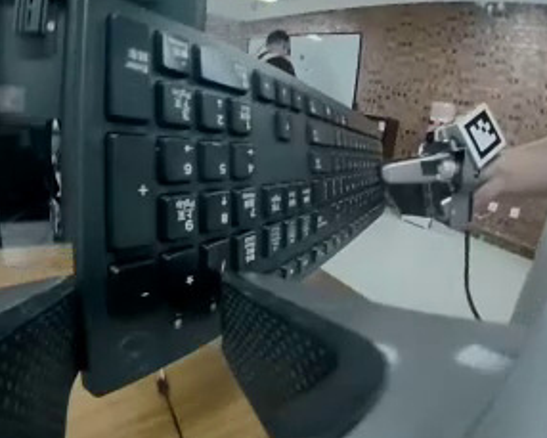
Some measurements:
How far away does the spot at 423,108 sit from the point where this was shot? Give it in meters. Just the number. 3.252
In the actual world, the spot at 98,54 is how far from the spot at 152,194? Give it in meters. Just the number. 0.049
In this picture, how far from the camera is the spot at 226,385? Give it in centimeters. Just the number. 39.2
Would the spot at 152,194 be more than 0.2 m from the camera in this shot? no
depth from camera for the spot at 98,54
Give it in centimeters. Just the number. 6.6
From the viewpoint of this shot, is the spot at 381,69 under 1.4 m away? no
